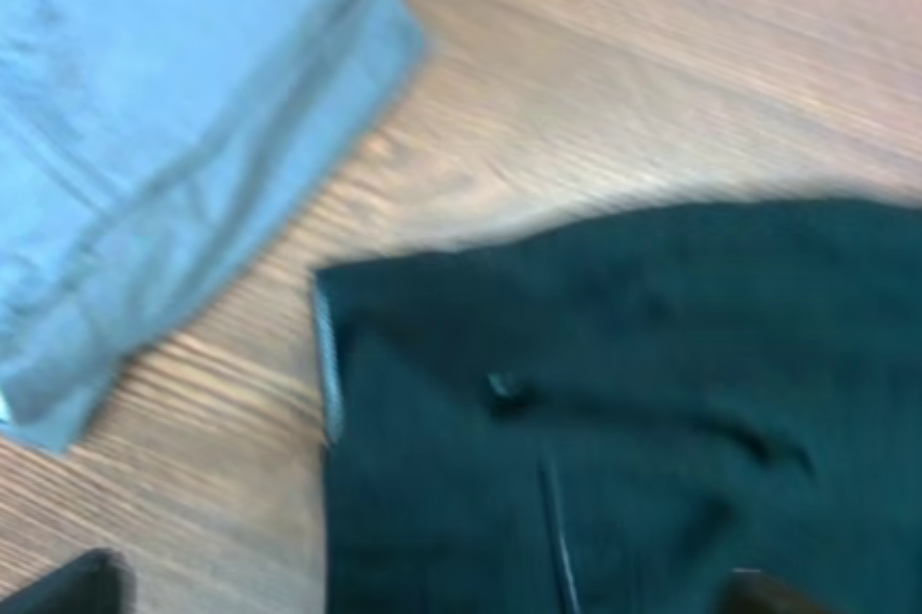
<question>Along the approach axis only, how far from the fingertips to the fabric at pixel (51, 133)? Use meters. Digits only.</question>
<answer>0.193</answer>
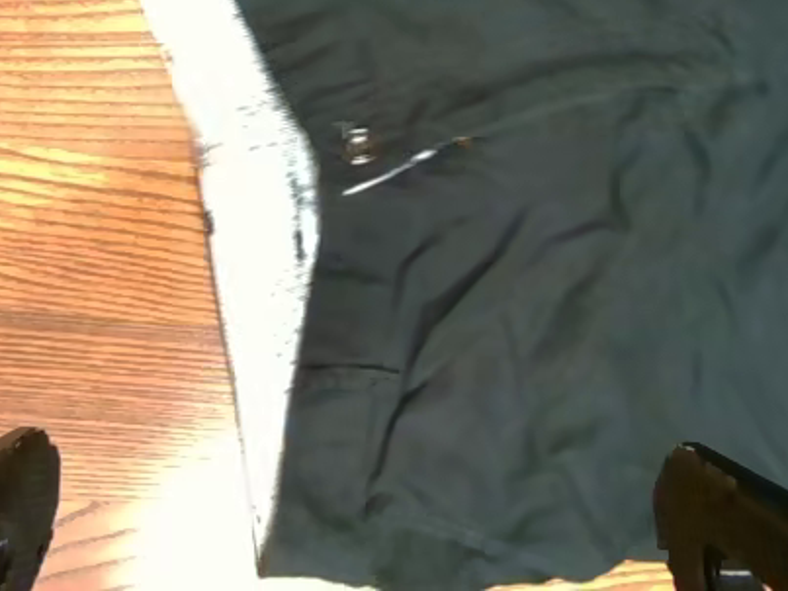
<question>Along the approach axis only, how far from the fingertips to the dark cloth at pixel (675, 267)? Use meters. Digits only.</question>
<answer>0.218</answer>
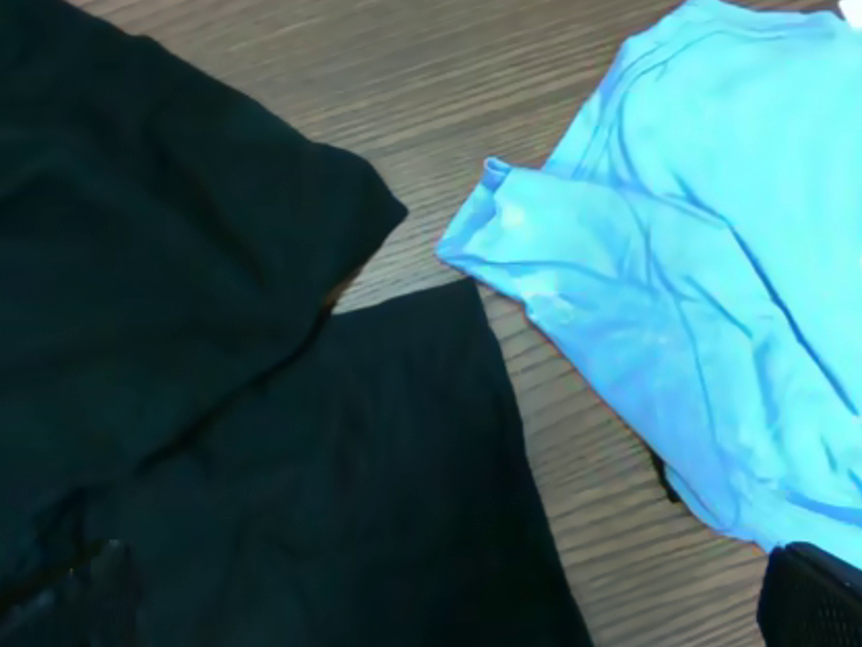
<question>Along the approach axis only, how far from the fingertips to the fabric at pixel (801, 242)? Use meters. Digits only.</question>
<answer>0.262</answer>
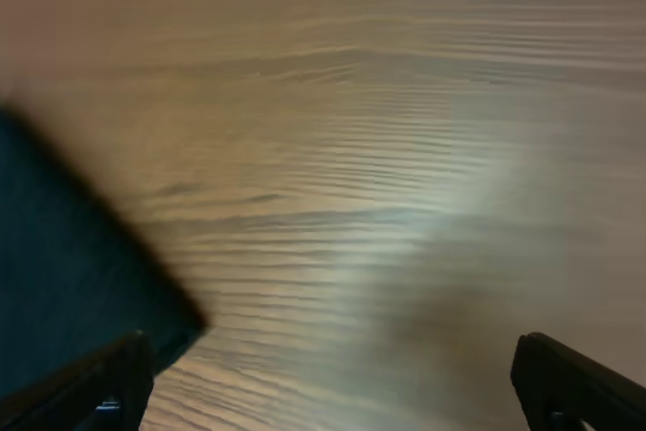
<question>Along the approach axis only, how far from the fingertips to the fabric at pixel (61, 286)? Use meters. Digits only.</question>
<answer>0.157</answer>
